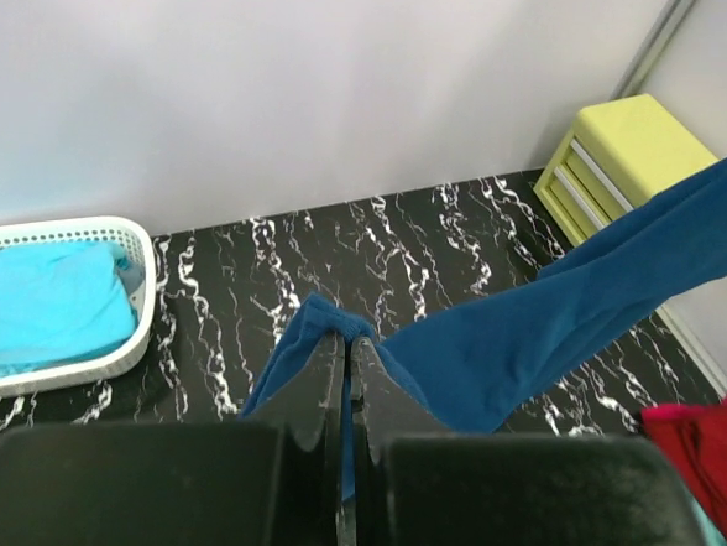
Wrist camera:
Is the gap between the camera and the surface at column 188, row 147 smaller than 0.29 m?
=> Nope
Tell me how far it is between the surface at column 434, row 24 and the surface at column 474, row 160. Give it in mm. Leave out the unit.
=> 307
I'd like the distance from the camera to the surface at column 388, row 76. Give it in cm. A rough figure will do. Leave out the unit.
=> 69
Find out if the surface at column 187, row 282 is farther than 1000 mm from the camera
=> Nope
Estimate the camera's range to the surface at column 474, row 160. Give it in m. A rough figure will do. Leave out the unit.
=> 0.90
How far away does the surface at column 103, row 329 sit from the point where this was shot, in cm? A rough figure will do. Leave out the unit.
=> 61
